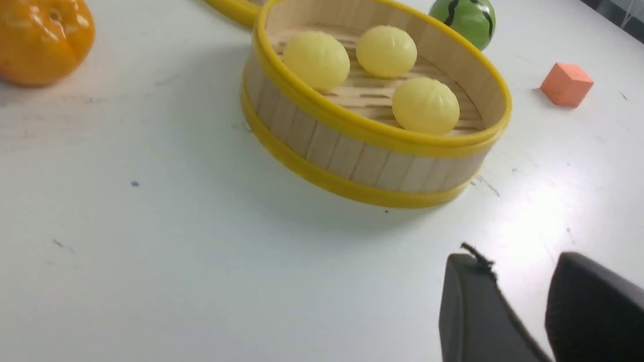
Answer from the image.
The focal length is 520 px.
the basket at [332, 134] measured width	19.5 cm
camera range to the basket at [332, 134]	35.7 cm
